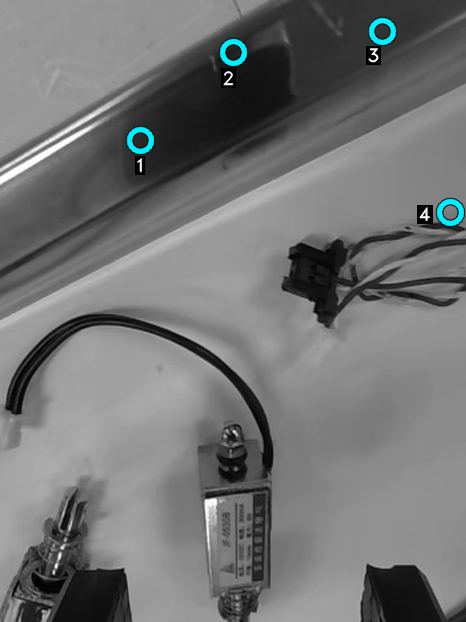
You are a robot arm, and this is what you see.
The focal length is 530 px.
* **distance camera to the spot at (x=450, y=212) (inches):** 3.9
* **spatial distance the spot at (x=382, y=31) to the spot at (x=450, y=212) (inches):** 1.8
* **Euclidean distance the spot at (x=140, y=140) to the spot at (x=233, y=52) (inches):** 0.6
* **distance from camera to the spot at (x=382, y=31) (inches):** 2.5
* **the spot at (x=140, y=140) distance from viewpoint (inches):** 2.6
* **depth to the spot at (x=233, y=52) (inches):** 2.5
